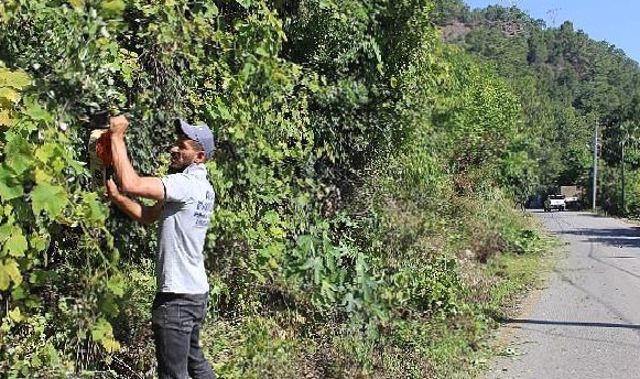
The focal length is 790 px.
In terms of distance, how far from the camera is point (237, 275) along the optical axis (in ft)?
19.2

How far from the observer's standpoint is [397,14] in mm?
8599

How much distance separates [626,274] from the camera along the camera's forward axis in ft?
57.1

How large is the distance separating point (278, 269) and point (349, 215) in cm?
290

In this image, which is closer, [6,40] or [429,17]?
[6,40]

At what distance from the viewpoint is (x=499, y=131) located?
23.3 meters

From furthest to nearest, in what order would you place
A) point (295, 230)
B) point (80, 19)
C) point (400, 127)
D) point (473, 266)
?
1. point (473, 266)
2. point (400, 127)
3. point (295, 230)
4. point (80, 19)

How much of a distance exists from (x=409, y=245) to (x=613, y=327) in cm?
307

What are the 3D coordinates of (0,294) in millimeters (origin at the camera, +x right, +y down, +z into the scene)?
(-1488, 490, 3686)

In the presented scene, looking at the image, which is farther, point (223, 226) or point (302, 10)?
point (302, 10)

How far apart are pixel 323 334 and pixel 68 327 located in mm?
2766

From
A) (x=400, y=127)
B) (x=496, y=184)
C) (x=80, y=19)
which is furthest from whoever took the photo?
(x=496, y=184)

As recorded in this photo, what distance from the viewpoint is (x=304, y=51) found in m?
8.11

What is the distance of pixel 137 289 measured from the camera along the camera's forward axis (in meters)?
5.18

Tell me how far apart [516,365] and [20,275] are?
6.21m

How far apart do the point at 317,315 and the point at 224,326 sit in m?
0.97

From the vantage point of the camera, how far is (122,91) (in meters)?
4.75

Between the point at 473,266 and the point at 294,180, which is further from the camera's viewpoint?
the point at 473,266

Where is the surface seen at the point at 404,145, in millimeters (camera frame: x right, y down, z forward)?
(1046, -537, 9737)

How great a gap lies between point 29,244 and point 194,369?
4.78 ft

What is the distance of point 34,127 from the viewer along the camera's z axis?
3.15 meters

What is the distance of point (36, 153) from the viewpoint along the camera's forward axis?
2.99 m

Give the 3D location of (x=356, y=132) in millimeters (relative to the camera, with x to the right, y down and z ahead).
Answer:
(402, -627, 8731)
